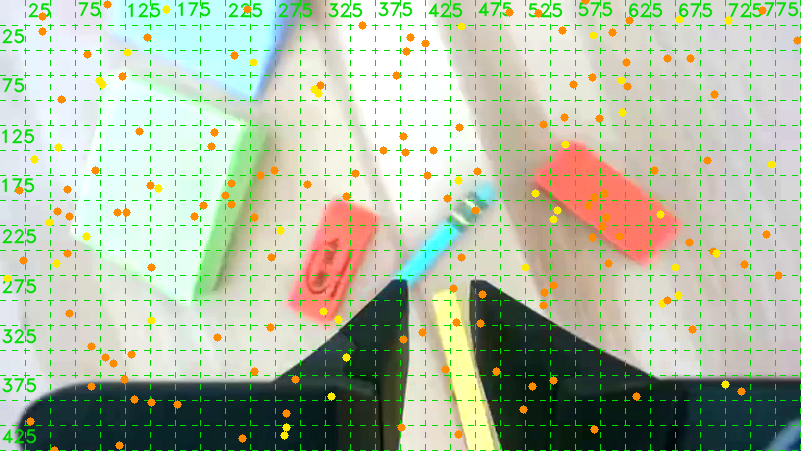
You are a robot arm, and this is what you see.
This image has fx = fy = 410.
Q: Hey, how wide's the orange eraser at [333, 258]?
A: Probably around 2.1 centimetres.
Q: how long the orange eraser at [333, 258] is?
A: Around 5.0 centimetres long.
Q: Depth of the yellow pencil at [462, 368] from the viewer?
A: Depth: 15.6 centimetres.
